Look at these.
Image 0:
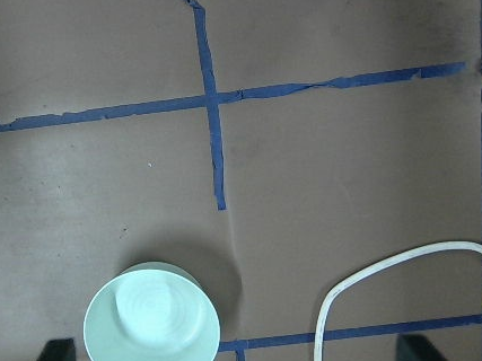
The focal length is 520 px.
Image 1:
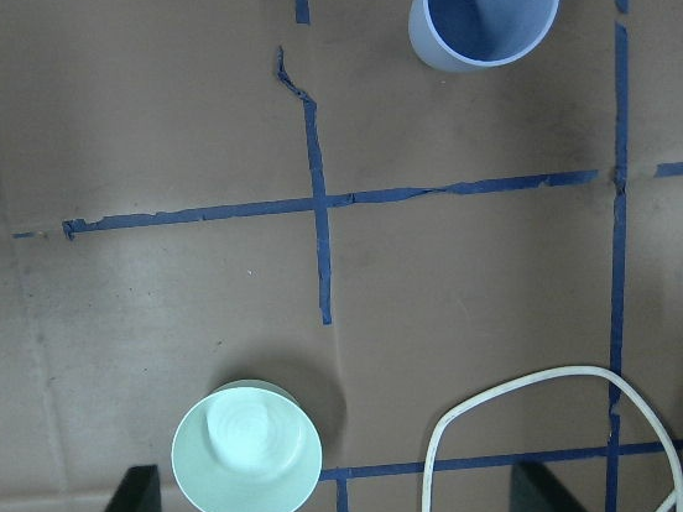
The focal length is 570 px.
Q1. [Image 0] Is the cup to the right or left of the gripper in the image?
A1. left

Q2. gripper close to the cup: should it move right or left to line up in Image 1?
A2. right

